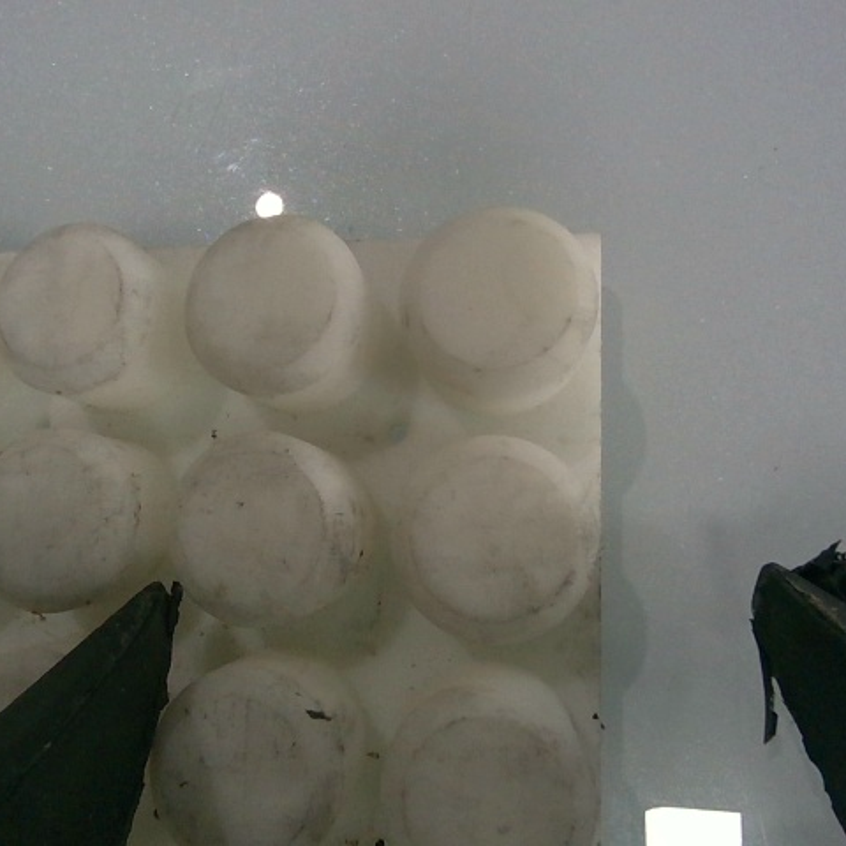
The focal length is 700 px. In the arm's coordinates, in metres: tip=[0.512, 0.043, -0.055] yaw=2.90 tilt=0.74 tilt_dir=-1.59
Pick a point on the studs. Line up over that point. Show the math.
Studs: at (272, 522)
Spot straight below the gripper: (429, 588)
Offset right in the picture: about -0.020 m
Offset up in the picture: about 0.009 m
Picture right, in the arm's axes = (cos(yaw), sin(yaw)) = (cos(2.90), sin(2.90)) = (-0.971, 0.239)
Picture up, in the arm's axes = (-sin(yaw), cos(yaw)) = (-0.239, -0.971)
Move = offset right * picture right + offset up * picture up = -0.020 * (-0.971, 0.239) + 0.009 * (-0.239, -0.971) = (0.017, -0.014) m
New position = tip + move = (0.512, 0.043) + (0.017, -0.014) = (0.529, 0.029) m
Length of the move = sqrt(0.017^2 + (-0.014)^2) = 0.022 m
Lined up before the move (within 0.02 m)? 0.022 >= 0.02, so no
